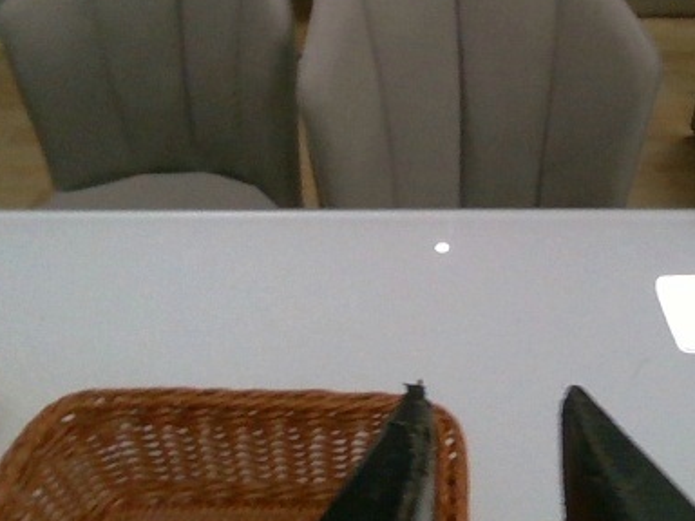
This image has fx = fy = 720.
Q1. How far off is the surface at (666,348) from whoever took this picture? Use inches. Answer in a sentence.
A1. The z-distance from the camera to the surface at (666,348) is 21.3 inches.

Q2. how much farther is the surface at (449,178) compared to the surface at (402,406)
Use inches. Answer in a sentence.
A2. In this image, the surface at (449,178) is behind the surface at (402,406) by roughly 34.6 inches.

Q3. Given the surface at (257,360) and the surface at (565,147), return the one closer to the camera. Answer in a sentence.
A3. From the camera's viewpoint, the closer of the surface at (257,360) and the surface at (565,147) is the surface at (257,360).

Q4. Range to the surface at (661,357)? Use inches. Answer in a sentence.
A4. The z-distance from the camera to the surface at (661,357) is 21.0 inches.

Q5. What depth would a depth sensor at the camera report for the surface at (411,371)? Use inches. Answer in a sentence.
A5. The z-distance from the camera to the surface at (411,371) is 20.8 inches.

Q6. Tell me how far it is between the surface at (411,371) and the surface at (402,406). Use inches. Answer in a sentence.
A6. The distance from the surface at (411,371) to the surface at (402,406) is 17.5 inches.

